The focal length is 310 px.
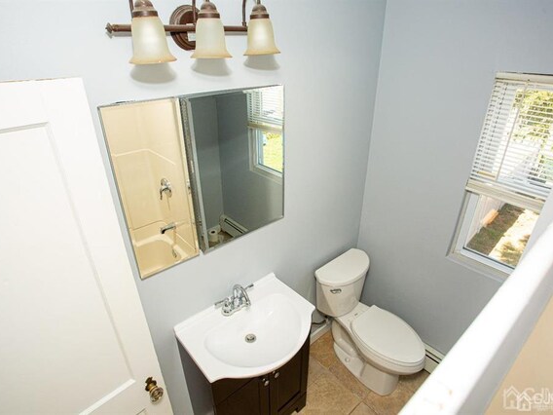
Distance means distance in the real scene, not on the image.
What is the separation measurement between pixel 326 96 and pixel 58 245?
1291 millimetres

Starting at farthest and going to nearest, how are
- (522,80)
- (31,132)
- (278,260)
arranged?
(278,260), (522,80), (31,132)

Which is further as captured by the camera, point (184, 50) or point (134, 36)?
point (184, 50)

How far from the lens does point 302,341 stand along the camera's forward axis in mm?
1382

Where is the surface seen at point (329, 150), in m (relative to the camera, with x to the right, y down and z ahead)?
(0.29, -0.31, 1.73)

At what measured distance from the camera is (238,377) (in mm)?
1243

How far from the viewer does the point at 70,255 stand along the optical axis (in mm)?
850

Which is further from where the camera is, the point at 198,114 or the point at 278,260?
the point at 278,260

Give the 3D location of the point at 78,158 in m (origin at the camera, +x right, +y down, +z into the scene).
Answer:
(-0.51, -0.13, 0.80)

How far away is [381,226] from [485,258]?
60cm

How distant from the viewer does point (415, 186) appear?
1.82 m

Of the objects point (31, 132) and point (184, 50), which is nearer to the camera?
point (31, 132)

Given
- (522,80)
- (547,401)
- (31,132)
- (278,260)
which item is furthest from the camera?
(278,260)

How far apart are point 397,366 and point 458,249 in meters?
0.75

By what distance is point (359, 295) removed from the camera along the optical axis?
2150 millimetres

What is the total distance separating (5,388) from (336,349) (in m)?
1.89

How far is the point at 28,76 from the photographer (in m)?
0.79

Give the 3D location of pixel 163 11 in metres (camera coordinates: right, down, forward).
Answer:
(-0.35, -0.60, 0.96)

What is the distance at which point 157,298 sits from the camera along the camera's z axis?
129 cm

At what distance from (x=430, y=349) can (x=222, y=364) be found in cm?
150

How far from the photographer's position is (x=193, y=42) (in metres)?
1.04

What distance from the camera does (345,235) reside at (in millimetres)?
2151

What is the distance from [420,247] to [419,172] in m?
0.47
